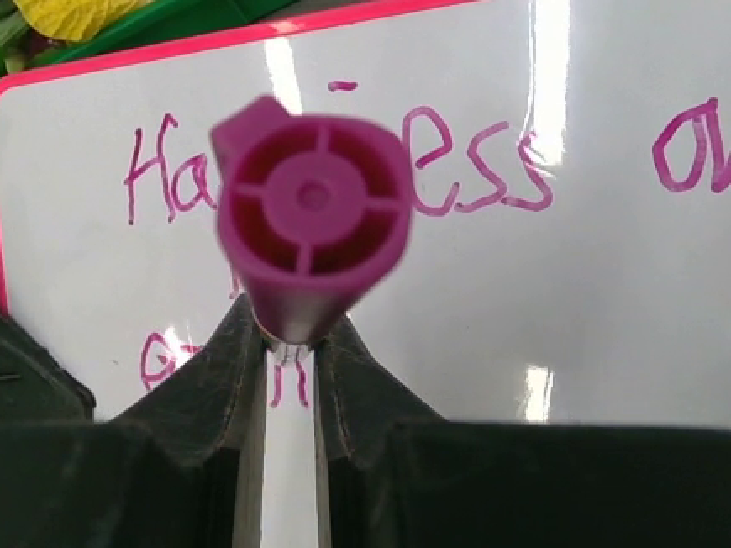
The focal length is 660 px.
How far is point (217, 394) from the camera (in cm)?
9.0
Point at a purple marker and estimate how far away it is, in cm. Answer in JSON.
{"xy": [318, 187], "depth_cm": 5.3}
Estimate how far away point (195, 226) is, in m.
0.249
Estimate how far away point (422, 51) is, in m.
0.198
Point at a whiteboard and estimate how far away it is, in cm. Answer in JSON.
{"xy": [615, 121], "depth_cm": 17.4}
